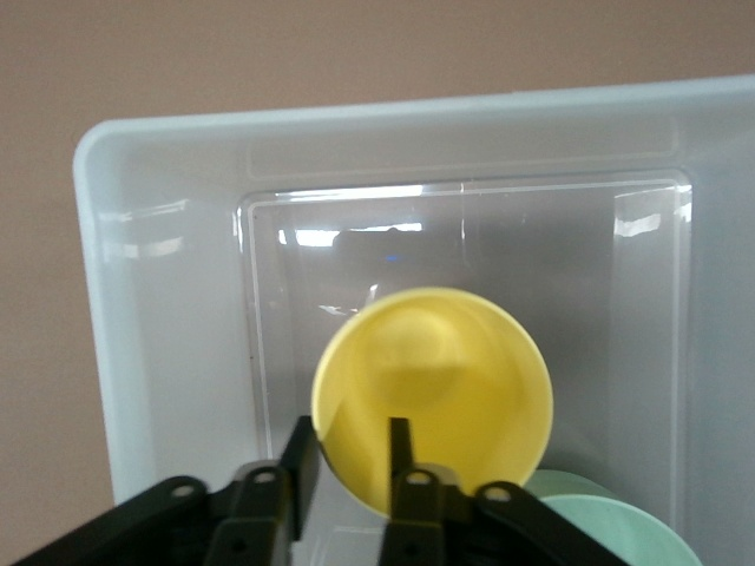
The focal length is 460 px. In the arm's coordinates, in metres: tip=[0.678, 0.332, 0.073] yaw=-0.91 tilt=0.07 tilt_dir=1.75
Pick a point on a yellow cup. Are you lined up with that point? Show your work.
Yellow cup: pixel (437, 356)
Going straight down, the gripper lands at: (352, 460)
Gap right in the image ≈ 0.033 m
Gap up in the image ≈ 0.028 m
Image right, in the arm's axes = (cos(yaw), sin(yaw)) = (cos(-0.91), sin(-0.91)) = (0.614, -0.790)
Image up, in the arm's axes = (-sin(yaw), cos(yaw)) = (0.790, 0.614)
Move = gap right × image right + gap up × image up = 0.033 × (0.614, -0.790) + 0.028 × (0.790, 0.614) = (0.042, -0.009) m
New position = tip + move = (0.678, 0.332) + (0.042, -0.009) = (0.720, 0.323) m
Length of the move = √(0.042² + (-0.009)²) = 0.043 m
Lined up (within 0.02 m)? 0.043 ≥ 0.02, so no
